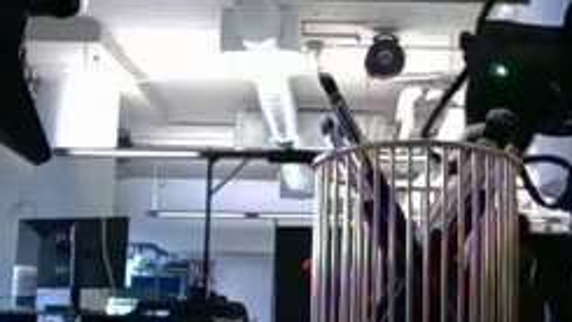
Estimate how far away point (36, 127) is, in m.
0.432
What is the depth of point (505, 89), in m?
0.459
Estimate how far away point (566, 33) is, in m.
0.468
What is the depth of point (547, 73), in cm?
45.0
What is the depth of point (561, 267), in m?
0.475
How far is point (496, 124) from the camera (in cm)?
47.9
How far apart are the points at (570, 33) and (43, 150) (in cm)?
31.6
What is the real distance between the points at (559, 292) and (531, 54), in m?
0.145
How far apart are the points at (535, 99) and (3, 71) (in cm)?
30.7
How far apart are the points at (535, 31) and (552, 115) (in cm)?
5.8
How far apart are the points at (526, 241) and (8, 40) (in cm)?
33.3
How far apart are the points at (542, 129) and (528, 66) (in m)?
0.040
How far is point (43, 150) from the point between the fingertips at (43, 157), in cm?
0.5
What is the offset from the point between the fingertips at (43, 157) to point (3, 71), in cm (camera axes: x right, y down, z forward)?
-1.8, -4.7, -1.0
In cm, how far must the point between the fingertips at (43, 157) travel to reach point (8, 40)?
6.6
